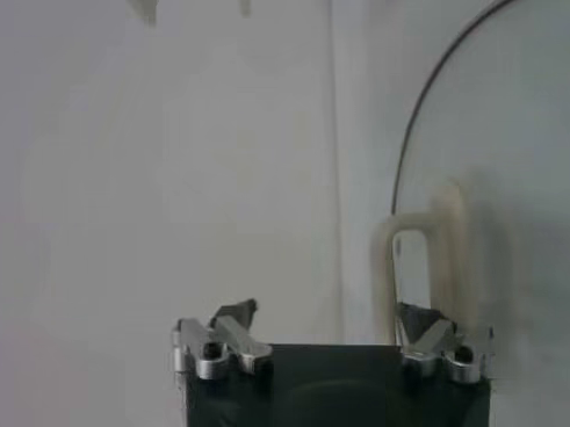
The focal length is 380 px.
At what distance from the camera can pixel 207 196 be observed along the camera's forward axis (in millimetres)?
538

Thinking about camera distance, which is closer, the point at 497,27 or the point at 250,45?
the point at 497,27

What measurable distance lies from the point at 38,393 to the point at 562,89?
67.6cm

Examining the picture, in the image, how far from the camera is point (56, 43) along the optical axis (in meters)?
0.518

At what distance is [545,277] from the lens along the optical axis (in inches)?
6.51

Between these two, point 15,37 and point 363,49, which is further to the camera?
point 15,37

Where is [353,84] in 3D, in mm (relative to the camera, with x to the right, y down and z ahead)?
(78, -147, 430)

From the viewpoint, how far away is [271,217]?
1.782 feet

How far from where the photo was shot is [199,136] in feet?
1.747

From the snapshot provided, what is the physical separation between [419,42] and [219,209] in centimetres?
35.0

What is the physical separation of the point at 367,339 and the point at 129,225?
34.9cm

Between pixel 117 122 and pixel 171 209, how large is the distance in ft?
0.443

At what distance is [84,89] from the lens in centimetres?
52.3

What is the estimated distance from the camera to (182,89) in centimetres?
52.8

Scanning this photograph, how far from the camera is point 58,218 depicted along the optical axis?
1.750ft

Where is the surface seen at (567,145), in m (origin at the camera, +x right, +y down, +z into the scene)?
(0.117, -0.028, 0.149)

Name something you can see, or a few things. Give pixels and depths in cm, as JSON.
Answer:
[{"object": "handle", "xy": [417, 273], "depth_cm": 29.5}]

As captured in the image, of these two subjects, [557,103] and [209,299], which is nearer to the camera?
[557,103]
